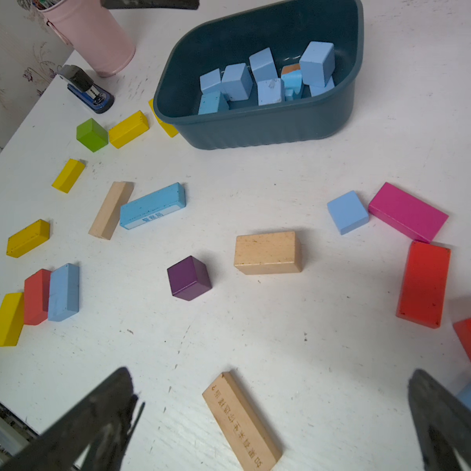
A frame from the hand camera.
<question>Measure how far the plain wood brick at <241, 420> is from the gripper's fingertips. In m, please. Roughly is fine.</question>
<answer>0.15 metres.</answer>
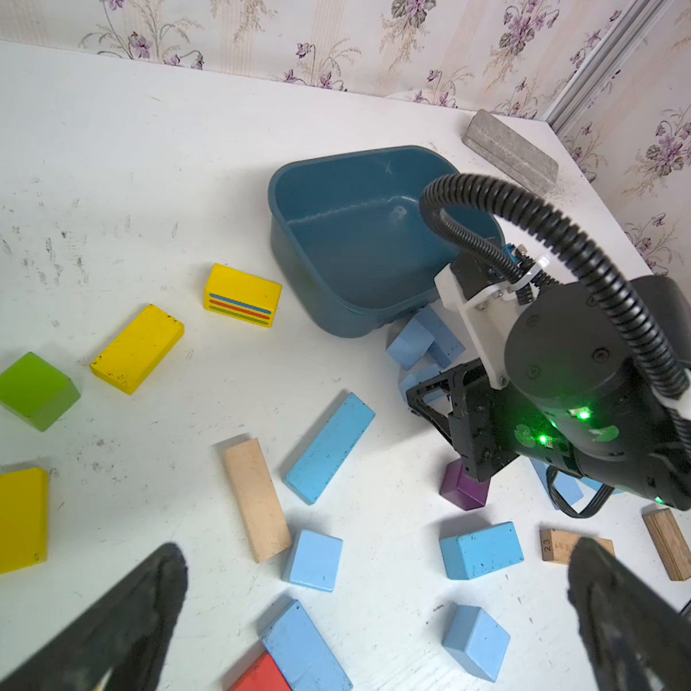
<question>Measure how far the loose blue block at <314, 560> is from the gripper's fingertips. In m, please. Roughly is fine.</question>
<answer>0.19 metres.</answer>
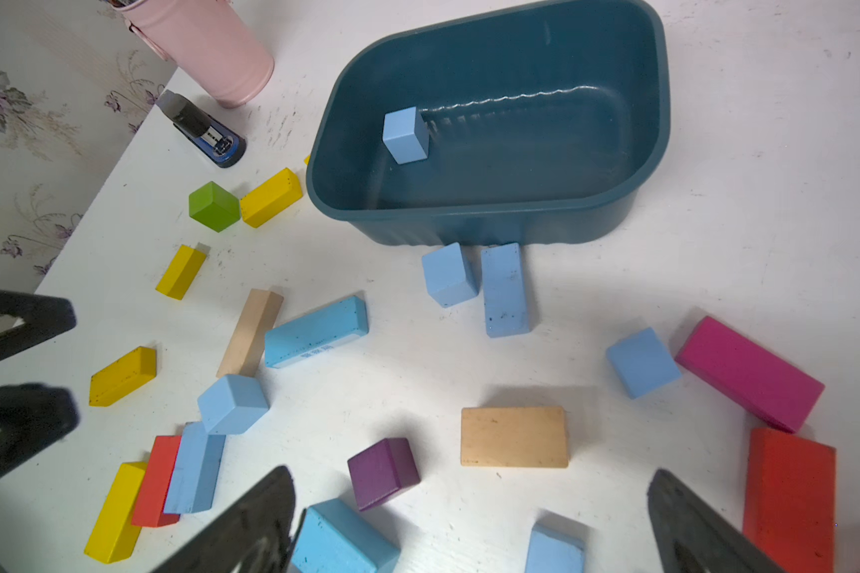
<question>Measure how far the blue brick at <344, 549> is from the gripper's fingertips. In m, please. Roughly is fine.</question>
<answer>0.15 metres.</answer>
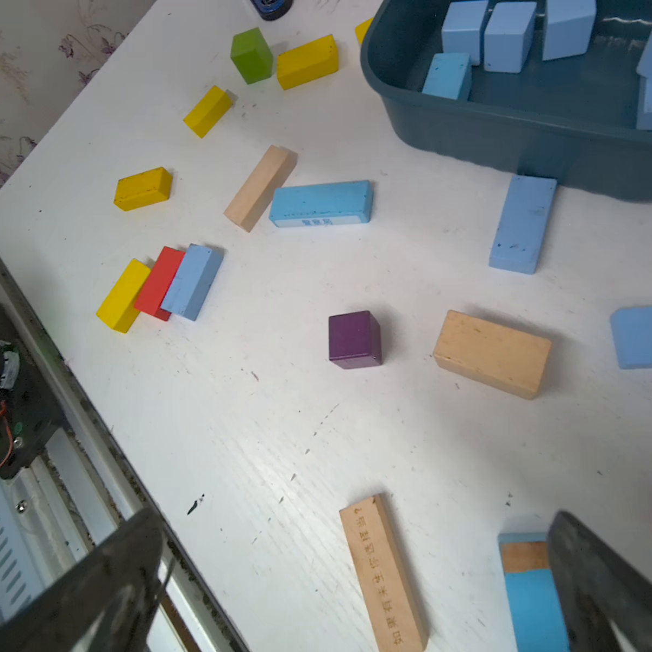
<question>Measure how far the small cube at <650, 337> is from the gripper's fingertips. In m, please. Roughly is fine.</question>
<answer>0.20 metres.</answer>
